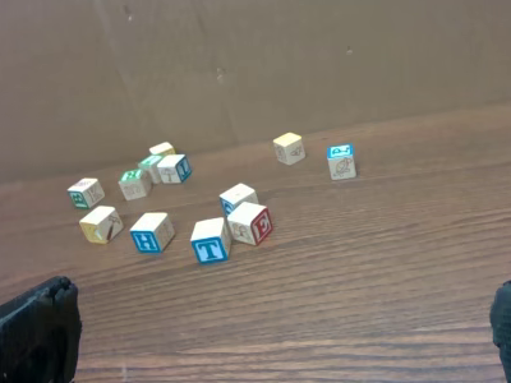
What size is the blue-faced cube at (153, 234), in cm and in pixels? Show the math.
Actual span ≈ 4.5 cm
Endpoints: (143, 214), (162, 251)
Span in pixels = √((162 − 143)² + (251 − 214)²) = 42 px
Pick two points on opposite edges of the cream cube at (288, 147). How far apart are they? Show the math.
Actual span ≈ 4.1 cm
Endpoints: (284, 134), (294, 163)
Span in pixels = √((294 − 284)² + (163 − 134)²) = 31 px
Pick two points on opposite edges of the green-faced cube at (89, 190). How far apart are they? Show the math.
Actual span ≈ 4.2 cm
Endpoints: (73, 202), (99, 184)
Span in pixels = √((99 − 73)² + (202 − 184)²) = 32 px
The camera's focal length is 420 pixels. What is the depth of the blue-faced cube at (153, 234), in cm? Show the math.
Distance = focal length × actual span ÷ span in pixels = 420 × 4.5 ÷ 42 = 45.0 cm
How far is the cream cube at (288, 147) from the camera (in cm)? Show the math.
Distance = focal length × actual span ÷ span in pixels = 420 × 4.1 ÷ 31 = 55.5 cm
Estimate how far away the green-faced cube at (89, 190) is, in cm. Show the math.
Distance = focal length × actual span ÷ span in pixels = 420 × 4.2 ÷ 32 = 55.1 cm
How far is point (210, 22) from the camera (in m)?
0.577
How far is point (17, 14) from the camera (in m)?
0.594
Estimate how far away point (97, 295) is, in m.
0.398
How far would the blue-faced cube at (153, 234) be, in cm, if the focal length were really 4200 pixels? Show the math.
Distance = focal length × actual span ÷ span in pixels = 4200 × 4.5 ÷ 42 = 450.0 cm
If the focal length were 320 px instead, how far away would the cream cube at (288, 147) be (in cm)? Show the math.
Distance = focal length × actual span ÷ span in pixels = 320 × 4.1 ÷ 31 = 42.3 cm
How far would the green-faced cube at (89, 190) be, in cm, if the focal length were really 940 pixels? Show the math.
Distance = focal length × actual span ÷ span in pixels = 940 × 4.2 ÷ 32 = 123.4 cm
